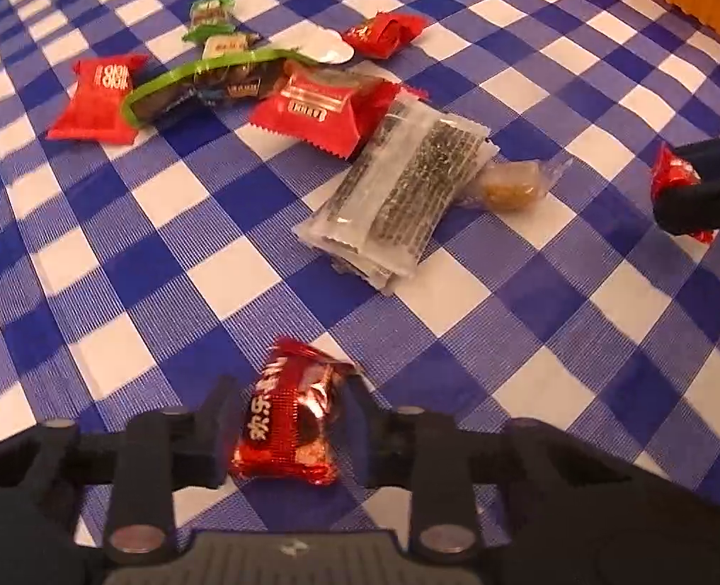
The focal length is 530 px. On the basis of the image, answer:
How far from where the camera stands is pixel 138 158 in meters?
0.231

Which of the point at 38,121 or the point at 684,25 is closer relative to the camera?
the point at 38,121

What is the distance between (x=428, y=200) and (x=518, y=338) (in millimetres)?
60

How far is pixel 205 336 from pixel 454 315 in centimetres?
9.1

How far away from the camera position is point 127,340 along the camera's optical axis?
0.186 m

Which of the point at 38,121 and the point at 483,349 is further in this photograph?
the point at 38,121

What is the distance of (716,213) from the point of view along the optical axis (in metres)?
0.153

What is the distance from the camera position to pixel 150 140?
23.6 cm

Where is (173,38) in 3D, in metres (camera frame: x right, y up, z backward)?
(-0.110, 0.153, -0.278)

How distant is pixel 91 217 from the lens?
214mm

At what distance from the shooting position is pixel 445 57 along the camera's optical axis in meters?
0.262

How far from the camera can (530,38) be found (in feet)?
0.891

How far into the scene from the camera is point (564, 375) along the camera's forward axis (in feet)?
0.583

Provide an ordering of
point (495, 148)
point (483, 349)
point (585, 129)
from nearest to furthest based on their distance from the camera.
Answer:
point (483, 349) → point (495, 148) → point (585, 129)

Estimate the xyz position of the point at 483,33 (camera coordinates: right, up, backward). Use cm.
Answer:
(7.5, 14.6, -27.3)

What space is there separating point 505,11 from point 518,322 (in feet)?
0.685

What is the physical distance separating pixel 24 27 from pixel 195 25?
168 millimetres

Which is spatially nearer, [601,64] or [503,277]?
[503,277]

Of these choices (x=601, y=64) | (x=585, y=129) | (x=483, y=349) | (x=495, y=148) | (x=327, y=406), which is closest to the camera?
(x=327, y=406)

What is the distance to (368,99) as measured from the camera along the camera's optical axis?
8.16 inches

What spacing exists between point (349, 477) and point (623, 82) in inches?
9.77

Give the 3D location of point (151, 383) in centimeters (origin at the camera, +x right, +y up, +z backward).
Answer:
(-7.4, -3.3, -17.7)

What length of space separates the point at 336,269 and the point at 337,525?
0.093 metres
